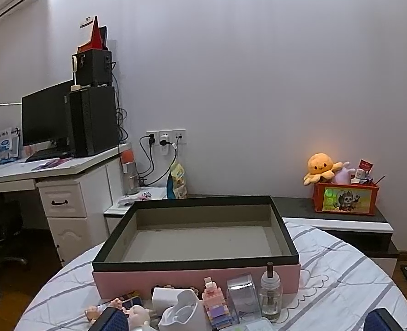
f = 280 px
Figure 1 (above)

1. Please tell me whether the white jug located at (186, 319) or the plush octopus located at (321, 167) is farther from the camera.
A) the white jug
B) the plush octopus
B
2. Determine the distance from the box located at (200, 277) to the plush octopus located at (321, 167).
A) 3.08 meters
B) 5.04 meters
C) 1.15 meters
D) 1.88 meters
C
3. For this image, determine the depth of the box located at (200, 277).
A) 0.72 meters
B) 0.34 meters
B
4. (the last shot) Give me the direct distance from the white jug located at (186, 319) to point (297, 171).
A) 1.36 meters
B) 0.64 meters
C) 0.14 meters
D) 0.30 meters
A
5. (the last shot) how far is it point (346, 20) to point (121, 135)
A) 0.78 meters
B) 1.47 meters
B
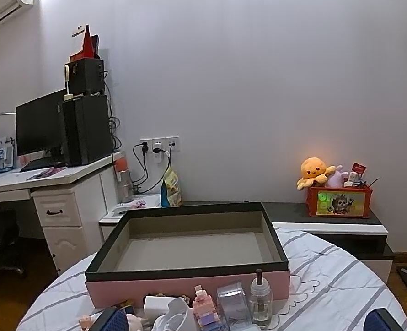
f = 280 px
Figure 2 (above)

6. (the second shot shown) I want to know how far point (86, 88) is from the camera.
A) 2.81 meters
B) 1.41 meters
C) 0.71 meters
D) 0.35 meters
B
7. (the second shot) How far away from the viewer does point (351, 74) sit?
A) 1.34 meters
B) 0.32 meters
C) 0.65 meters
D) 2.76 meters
A
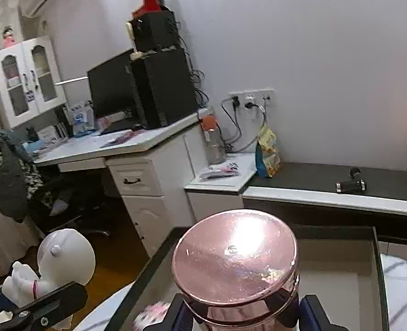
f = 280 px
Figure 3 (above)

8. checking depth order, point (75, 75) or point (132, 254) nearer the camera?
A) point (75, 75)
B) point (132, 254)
B
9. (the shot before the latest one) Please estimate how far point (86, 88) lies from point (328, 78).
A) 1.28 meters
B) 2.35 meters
A
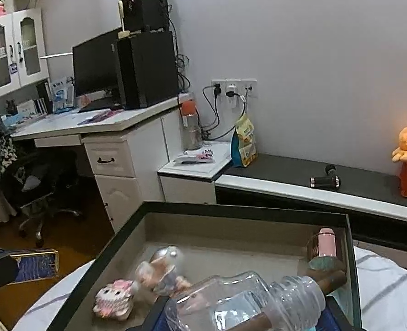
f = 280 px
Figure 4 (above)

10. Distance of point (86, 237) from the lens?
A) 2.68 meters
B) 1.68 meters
B
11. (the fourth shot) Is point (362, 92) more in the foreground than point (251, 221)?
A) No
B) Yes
A
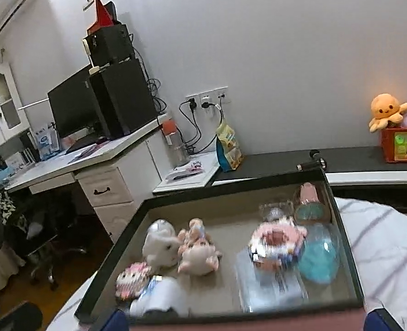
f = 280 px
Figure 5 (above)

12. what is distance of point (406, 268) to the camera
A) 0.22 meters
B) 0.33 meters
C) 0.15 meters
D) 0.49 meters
A
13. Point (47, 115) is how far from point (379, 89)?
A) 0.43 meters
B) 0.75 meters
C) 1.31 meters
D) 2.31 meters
D
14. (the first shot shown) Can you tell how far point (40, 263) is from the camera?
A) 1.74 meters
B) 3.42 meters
A
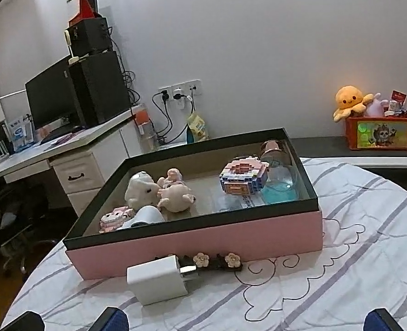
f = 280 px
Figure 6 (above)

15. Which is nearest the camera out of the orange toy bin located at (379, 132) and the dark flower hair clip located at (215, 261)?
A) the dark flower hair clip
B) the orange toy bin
A
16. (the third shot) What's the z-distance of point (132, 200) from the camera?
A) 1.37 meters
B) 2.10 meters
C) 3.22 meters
A
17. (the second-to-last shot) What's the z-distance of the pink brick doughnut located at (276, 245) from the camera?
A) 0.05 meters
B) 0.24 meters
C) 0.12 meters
B
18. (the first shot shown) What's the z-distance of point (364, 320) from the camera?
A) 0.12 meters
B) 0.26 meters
B
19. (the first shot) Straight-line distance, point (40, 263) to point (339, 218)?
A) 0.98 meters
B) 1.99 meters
B
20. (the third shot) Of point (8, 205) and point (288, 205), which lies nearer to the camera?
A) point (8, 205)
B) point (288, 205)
B
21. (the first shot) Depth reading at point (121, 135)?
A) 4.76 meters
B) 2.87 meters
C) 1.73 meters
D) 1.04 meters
C
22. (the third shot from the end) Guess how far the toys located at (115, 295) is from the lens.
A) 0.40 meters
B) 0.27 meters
B
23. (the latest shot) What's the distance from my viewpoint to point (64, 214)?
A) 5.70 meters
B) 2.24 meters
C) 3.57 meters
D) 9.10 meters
B
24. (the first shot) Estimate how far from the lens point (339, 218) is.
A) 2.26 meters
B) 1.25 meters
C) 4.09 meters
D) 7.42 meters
B
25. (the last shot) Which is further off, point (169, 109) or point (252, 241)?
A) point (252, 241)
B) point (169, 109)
B
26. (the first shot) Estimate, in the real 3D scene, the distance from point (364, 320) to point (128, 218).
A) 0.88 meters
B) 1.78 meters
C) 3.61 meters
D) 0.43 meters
D
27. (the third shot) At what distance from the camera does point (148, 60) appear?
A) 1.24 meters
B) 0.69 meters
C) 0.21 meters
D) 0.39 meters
A
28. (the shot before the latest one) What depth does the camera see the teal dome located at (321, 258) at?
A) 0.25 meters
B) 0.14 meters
A
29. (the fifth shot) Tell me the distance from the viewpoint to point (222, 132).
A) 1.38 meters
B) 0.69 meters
A
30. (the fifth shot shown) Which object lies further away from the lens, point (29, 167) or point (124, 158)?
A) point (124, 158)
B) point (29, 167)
B
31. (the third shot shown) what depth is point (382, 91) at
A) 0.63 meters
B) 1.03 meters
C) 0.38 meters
B
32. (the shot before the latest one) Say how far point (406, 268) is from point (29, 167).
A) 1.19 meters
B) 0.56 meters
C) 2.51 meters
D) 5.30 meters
C
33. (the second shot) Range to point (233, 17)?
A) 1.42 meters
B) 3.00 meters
A
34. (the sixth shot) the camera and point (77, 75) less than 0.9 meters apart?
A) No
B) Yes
A
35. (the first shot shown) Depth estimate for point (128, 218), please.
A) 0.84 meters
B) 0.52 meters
B
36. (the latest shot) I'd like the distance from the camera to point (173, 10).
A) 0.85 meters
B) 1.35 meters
B
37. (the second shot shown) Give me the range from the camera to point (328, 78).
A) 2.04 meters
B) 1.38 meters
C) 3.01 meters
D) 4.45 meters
B
